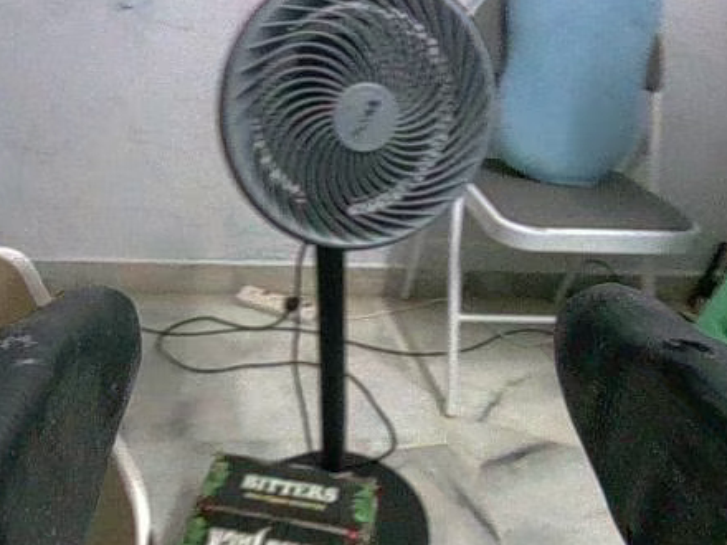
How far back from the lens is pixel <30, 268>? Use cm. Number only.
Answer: 31.2
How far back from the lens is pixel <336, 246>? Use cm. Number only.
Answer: 65.0
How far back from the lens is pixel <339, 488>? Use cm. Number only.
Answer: 88.2
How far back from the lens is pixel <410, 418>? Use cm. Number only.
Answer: 122.4
